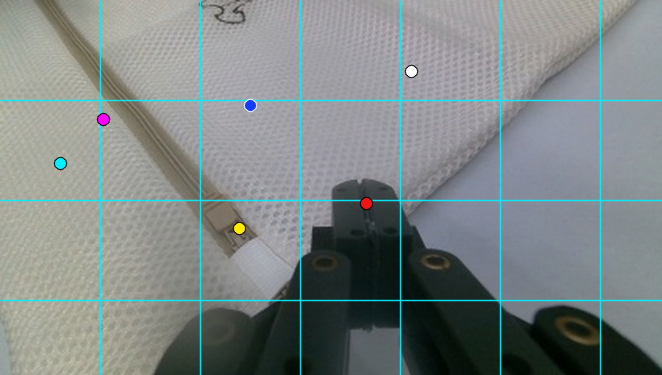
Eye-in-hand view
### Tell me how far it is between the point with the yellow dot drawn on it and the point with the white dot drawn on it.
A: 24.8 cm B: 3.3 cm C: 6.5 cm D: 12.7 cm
D

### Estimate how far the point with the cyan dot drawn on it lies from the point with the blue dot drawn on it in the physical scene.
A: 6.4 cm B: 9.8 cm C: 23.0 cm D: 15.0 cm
B

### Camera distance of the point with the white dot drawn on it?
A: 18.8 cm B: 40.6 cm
A

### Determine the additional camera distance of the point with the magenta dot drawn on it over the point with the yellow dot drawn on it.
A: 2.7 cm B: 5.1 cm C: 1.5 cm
B

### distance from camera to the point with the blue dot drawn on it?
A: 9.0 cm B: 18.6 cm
B

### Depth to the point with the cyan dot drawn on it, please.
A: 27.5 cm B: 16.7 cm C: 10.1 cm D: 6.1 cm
B

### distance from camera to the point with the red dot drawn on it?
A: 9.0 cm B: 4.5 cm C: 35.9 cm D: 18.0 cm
A

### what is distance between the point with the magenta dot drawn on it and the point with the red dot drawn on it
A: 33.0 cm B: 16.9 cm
B

